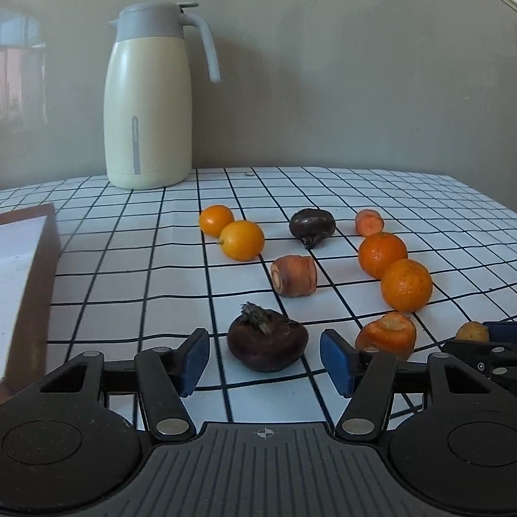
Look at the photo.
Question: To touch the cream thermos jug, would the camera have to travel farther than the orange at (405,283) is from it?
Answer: yes

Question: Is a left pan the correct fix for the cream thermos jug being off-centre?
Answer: yes

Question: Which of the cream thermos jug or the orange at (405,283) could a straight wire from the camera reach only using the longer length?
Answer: the cream thermos jug

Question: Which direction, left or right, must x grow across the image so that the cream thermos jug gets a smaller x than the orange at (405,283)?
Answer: right

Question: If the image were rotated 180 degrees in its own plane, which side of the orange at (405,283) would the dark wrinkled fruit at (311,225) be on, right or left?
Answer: right

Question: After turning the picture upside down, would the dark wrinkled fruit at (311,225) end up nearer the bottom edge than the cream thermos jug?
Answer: no

